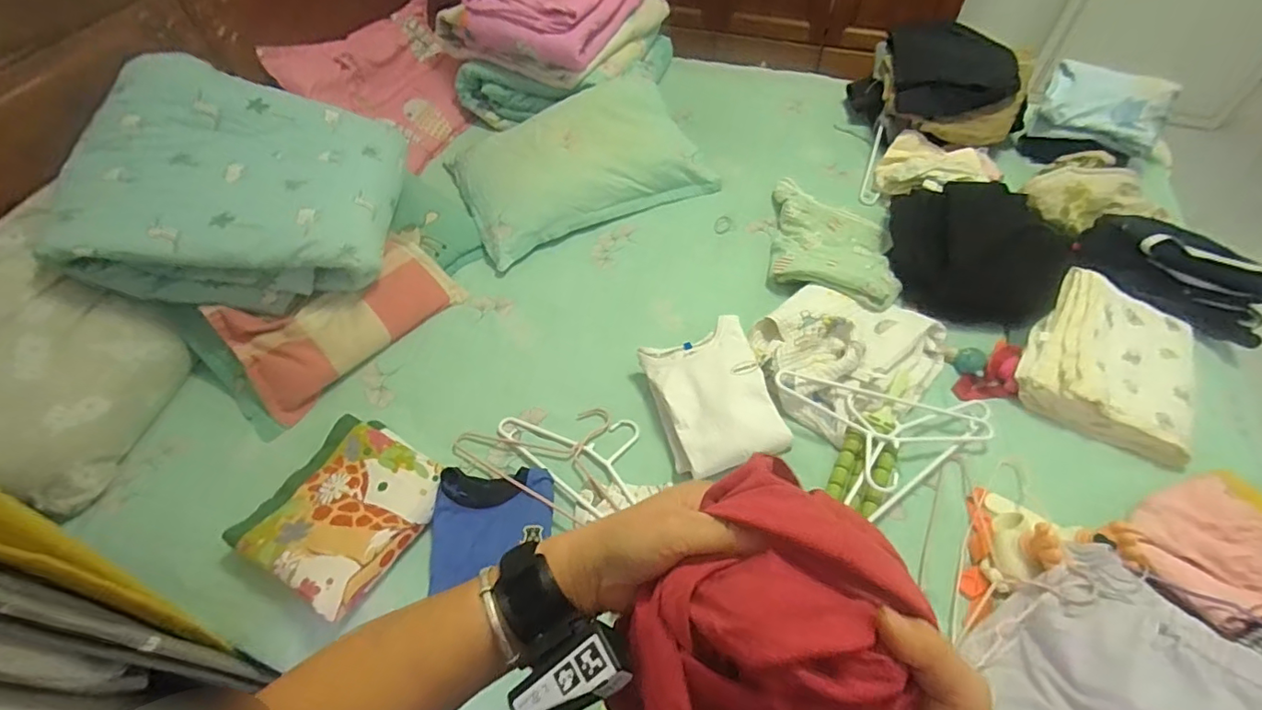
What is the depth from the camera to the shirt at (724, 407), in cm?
97.6
